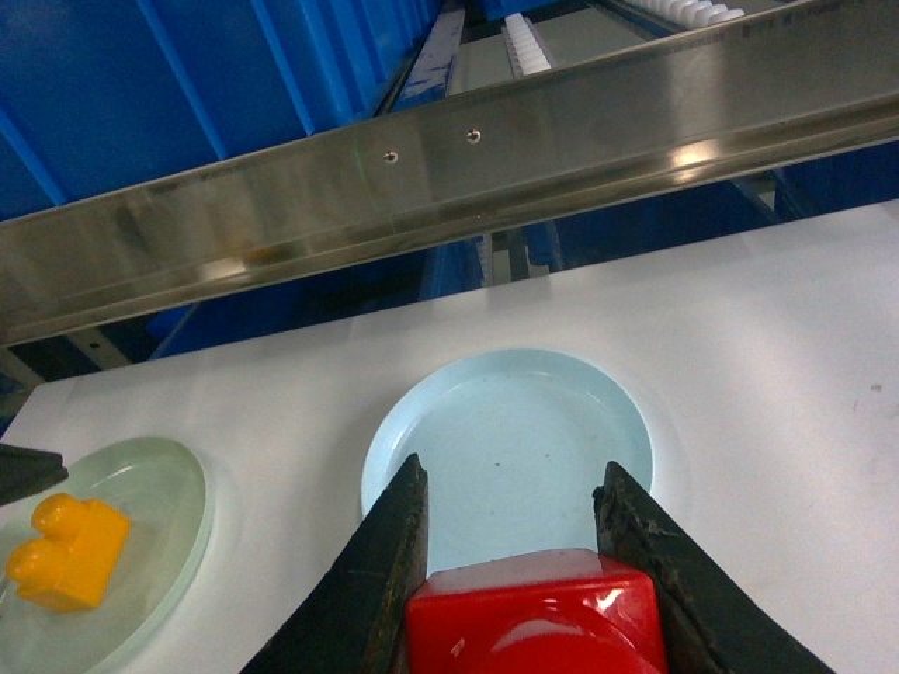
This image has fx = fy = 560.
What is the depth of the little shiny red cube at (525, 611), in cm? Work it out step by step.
Real size ≈ 3.2 cm
Opposite edges: (406, 611), (658, 611)
Size in the image = 658 − 406 = 252 px
Depth = focal length × real size / size in the image = 560 × 3.2 / 252 = 7.1 cm
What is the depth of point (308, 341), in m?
0.52
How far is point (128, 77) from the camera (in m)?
0.35
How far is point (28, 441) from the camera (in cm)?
53.2
